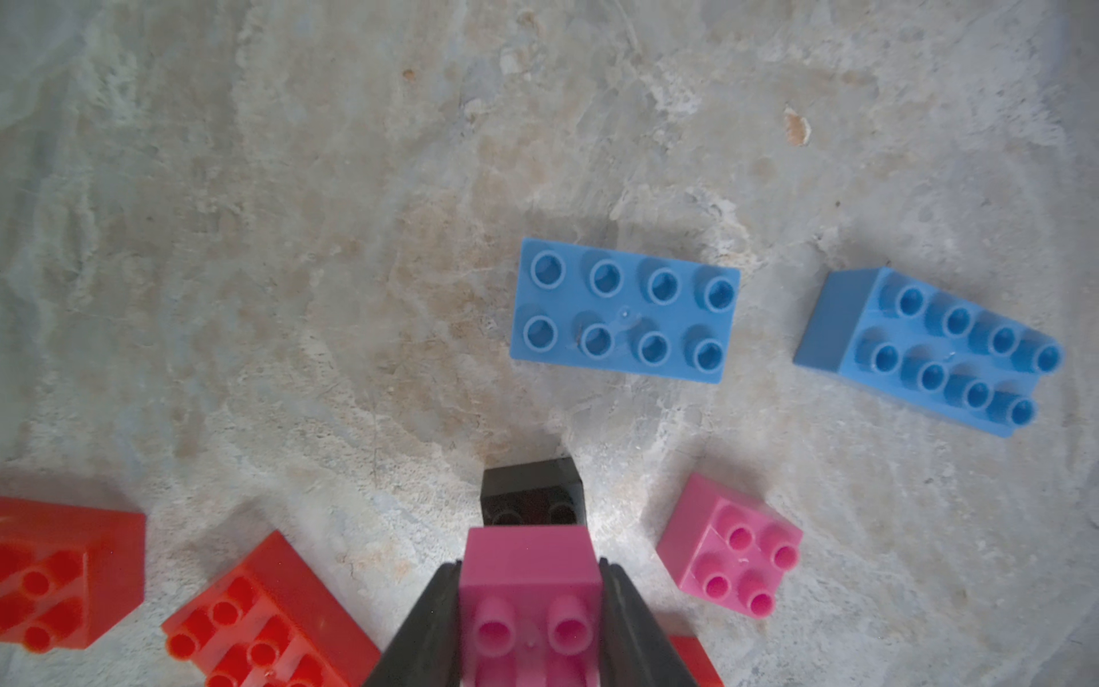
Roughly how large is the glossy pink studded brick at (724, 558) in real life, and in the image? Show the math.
True size ≈ 3.3 cm
Edge pixels: (706, 599), (753, 498)
Size in pixels = √((753 − 706)² + (599 − 498)²) = 111 px
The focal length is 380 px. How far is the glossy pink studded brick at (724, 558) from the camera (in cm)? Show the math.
Distance = focal length × true size ÷ size in pixels = 380 × 3.3 ÷ 111 = 11.3 cm
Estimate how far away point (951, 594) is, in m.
0.14
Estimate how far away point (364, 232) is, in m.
0.11
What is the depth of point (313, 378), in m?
0.12
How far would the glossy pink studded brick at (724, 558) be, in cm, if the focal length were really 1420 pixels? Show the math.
Distance = focal length × true size ÷ size in pixels = 1420 × 3.3 ÷ 111 = 42.2 cm
